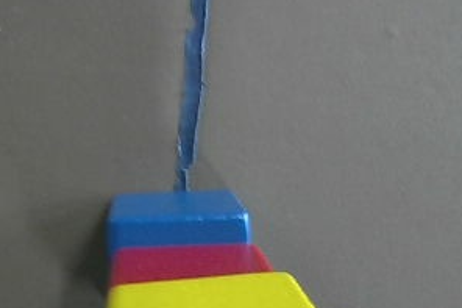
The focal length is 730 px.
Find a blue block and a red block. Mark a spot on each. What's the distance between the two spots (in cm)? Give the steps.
Blue block: pixel (170, 218), depth ≈ 25.0 cm
Red block: pixel (158, 263), depth ≈ 22.4 cm
Gap in the image plane ≈ 1.0 cm
Depth gap = 25.0 - 22.4 = 2.6 cm
Straight-line distance = sqrt(gap in the image plane^2 + depth gap^2) = sqrt(1.0^2 + 2.6^2) = 2.8 cm
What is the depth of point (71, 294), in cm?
29.9
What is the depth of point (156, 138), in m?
0.301
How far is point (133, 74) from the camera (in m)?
0.300
